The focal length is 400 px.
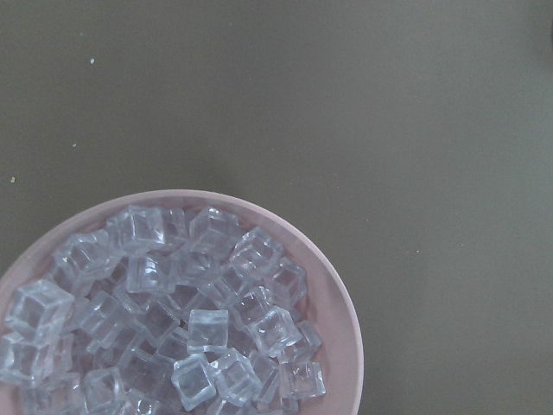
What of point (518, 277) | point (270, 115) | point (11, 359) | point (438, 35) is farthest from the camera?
point (518, 277)

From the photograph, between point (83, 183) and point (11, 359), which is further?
point (83, 183)

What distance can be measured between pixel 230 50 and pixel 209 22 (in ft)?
0.080

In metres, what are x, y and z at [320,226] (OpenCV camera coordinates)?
(0.035, 0.013, 0.319)

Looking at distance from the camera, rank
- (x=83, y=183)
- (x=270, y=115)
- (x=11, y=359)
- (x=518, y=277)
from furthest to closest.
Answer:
(x=518, y=277)
(x=270, y=115)
(x=83, y=183)
(x=11, y=359)

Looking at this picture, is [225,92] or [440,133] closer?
[225,92]

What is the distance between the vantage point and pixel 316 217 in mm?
318

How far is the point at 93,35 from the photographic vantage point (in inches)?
11.06

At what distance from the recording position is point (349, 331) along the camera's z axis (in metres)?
0.228

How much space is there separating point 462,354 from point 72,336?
0.308 metres

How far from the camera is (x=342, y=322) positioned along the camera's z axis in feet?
0.764

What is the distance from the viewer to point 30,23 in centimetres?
27.3

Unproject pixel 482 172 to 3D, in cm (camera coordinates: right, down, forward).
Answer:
(17.7, -3.2, 34.6)

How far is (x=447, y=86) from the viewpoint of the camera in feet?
1.102

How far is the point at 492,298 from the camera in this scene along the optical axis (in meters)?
0.353

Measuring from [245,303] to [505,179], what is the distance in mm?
255

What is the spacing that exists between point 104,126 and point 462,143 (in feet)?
0.937

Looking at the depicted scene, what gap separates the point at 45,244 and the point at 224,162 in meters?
0.141

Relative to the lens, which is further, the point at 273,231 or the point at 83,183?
the point at 83,183

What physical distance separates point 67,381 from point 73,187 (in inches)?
5.08

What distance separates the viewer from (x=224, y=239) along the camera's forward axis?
23.6cm

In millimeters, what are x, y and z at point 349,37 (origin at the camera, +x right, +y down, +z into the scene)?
(57, -136, 318)

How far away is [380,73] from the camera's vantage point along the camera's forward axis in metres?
0.324
